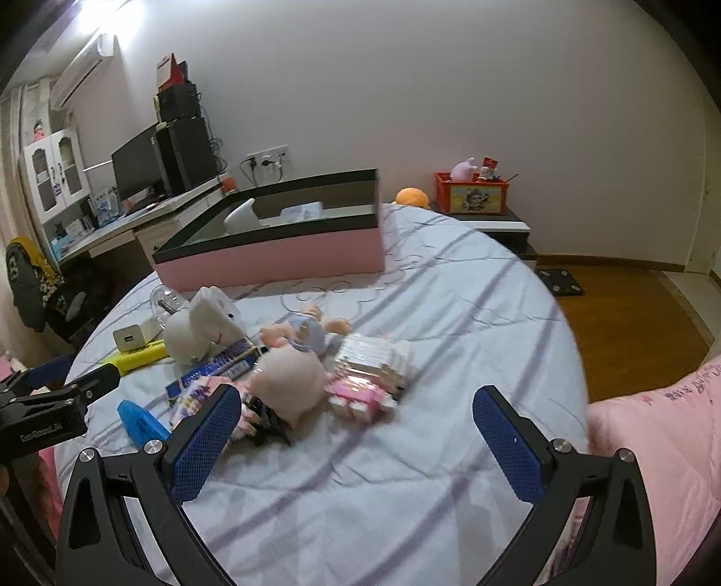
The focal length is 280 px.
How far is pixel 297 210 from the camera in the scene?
0.343 m

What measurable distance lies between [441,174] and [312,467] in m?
1.380

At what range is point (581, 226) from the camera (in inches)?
48.47

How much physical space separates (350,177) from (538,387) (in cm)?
39.6

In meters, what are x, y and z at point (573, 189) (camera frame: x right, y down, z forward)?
(1.263, -0.687, 1.117)

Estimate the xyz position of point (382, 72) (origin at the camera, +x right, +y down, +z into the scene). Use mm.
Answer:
(131, -1093, 933)

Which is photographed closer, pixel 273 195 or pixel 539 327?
pixel 539 327

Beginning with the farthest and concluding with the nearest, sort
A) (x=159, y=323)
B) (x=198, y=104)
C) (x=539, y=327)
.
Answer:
(x=198, y=104) > (x=159, y=323) > (x=539, y=327)

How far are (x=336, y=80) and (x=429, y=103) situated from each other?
1.469 feet

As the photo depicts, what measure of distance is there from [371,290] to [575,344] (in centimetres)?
17.4

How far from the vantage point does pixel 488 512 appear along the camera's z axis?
88 mm

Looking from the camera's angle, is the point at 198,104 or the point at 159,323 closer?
the point at 159,323

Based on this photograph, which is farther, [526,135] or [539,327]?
[526,135]

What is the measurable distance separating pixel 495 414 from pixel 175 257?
0.328m

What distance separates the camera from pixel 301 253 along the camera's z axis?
255 millimetres

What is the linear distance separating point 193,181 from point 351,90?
2.834 feet

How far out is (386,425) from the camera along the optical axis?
0.448ft

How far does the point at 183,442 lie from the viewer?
64 mm

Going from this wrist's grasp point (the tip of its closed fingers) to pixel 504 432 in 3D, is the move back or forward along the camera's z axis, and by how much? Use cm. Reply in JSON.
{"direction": "back", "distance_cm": 5.2}

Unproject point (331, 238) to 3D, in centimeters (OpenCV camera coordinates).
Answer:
(-2.0, -6.4, 24.4)

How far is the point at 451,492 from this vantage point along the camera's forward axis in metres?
0.101

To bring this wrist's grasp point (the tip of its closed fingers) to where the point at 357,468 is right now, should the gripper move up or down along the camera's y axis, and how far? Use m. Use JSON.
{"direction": "down", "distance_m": 0.041}

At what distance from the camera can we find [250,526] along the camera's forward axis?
0.317 ft

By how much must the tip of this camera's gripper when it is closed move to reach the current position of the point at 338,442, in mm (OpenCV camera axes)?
(-9, 33, 4)

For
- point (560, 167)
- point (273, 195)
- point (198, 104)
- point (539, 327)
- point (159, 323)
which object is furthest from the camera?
point (560, 167)

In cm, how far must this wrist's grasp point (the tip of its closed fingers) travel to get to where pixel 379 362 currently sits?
2.1

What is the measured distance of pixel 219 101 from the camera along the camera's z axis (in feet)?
3.375
